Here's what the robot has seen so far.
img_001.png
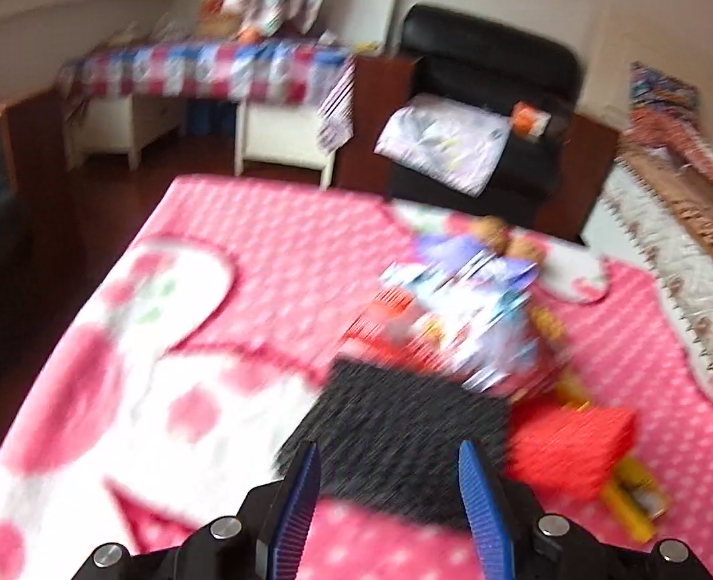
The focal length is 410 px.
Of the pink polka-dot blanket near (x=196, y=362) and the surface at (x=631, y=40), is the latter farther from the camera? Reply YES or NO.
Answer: YES
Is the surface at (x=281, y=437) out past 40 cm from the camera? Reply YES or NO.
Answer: NO
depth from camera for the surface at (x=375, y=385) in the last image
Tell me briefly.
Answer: Its depth is about 19.6 cm.
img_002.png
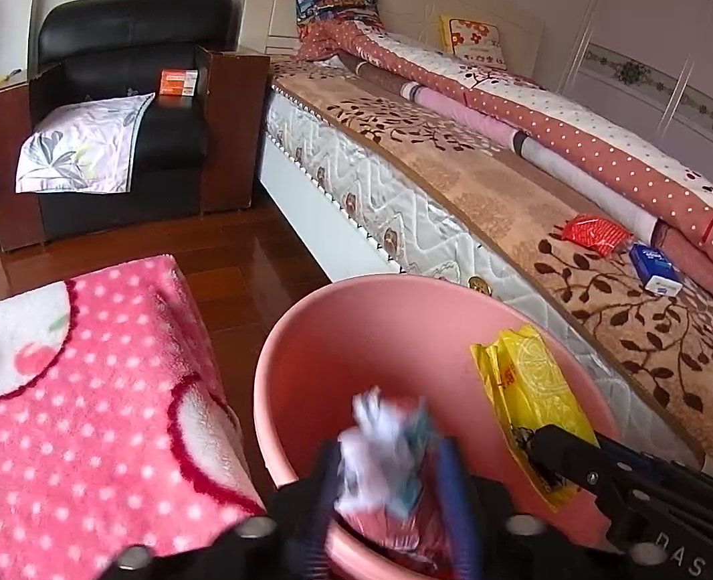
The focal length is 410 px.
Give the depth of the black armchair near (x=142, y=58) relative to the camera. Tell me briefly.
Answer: It's roughly 122.6 cm from the lens.
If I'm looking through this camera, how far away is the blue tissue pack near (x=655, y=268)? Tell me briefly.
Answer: Its depth is about 41.7 cm.
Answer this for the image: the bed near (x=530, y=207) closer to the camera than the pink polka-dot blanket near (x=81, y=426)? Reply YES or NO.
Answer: NO
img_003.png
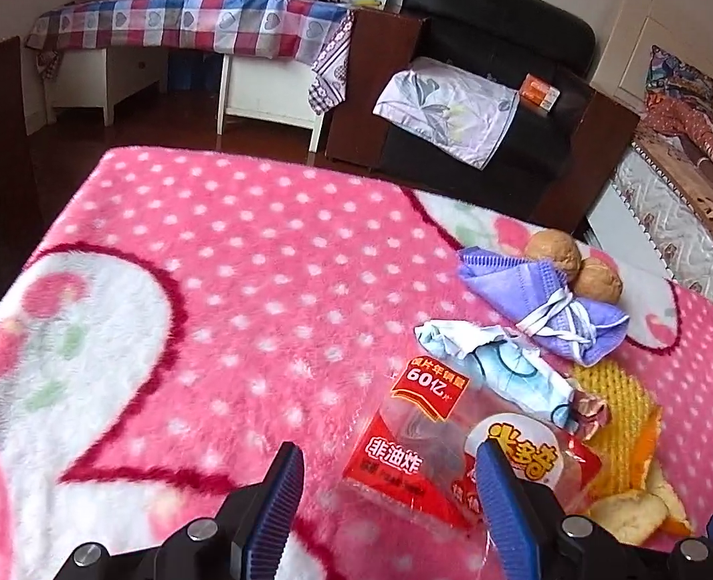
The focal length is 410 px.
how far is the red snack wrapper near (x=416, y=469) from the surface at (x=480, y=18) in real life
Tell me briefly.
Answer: approx 172.2 cm
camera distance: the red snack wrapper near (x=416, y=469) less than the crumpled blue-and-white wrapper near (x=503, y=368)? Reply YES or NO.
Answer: YES
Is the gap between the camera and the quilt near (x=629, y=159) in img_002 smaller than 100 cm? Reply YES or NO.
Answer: YES
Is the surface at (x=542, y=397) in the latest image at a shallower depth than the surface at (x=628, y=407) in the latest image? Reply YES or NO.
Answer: YES
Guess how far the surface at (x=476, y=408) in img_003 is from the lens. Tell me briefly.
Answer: 13.5 cm or so.
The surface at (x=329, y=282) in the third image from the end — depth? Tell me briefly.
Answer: 30.1 cm from the camera.
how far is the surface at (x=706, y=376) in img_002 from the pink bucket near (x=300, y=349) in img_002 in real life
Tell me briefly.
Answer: It's about 41.2 cm.
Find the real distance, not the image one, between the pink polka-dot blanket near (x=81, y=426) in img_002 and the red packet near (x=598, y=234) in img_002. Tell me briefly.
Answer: Somewhere around 55.8 cm.
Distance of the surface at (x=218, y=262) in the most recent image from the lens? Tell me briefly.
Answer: Its depth is about 19.7 cm.
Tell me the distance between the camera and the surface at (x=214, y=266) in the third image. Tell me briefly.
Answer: That's 19.4 cm.
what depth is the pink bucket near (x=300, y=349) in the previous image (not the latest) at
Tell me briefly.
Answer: It's roughly 24.1 cm from the lens.
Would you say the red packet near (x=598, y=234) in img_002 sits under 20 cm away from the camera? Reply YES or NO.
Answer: NO
